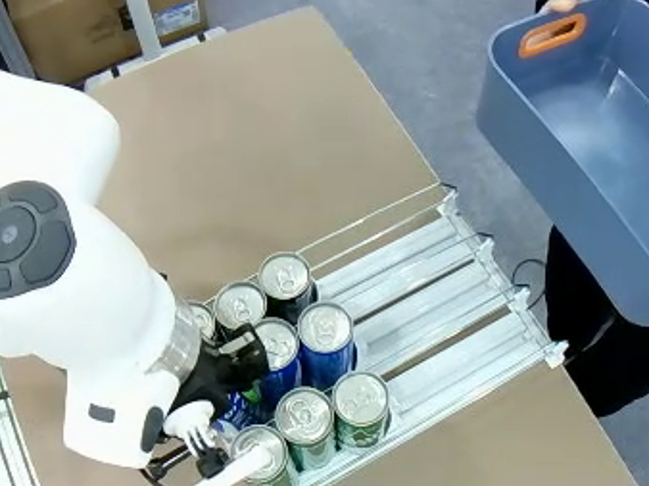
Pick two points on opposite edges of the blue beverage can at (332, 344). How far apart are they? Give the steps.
True size ≈ 4.8 cm
Endpoints: (301, 348), (353, 342)
Apparent size = sqrt((353 - 301)^2 + (348 - 342)^2) = 52 px
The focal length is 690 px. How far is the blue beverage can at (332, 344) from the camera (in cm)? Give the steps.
Depth = focal length * true size / apparent size = 690 * 4.8 / 52 = 63.7 cm
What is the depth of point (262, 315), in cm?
64.9
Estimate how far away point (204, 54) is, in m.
0.919
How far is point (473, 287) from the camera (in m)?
0.809
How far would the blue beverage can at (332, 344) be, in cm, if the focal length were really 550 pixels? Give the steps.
Depth = focal length * true size / apparent size = 550 * 4.8 / 52 = 50.8 cm
